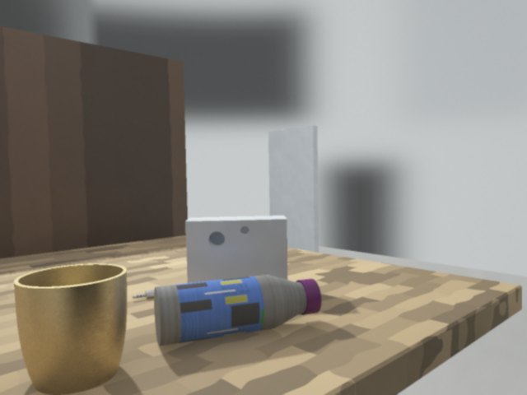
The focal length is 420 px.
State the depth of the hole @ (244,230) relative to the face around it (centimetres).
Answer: 0.5
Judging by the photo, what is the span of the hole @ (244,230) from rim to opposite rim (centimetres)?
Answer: 0.9
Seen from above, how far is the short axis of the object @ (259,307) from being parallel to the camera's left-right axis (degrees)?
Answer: 70
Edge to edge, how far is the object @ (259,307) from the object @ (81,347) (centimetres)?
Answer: 2.4
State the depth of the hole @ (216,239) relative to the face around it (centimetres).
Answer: 1.3
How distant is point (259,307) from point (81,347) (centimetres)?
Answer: 13.2
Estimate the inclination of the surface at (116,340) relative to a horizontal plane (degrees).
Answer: 82
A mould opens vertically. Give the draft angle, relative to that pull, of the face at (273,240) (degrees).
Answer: 0
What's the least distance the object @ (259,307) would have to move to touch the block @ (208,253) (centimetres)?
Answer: 7.2
